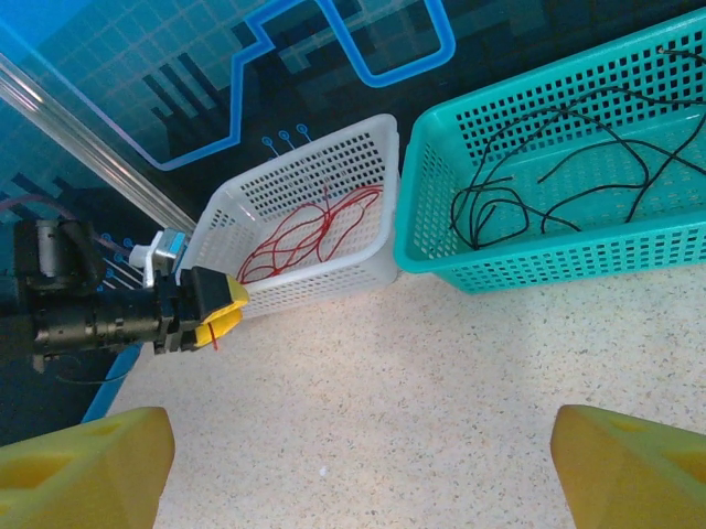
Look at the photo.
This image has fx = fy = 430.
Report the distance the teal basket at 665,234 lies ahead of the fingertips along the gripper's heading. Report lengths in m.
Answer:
0.242
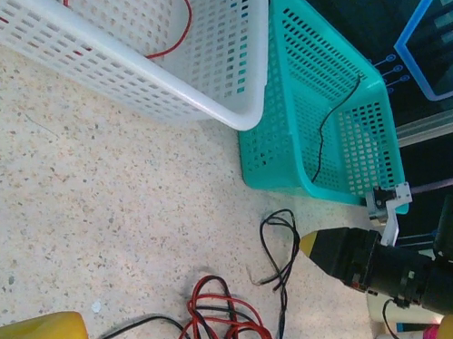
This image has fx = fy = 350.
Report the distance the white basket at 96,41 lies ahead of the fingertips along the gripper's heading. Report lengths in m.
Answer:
0.156
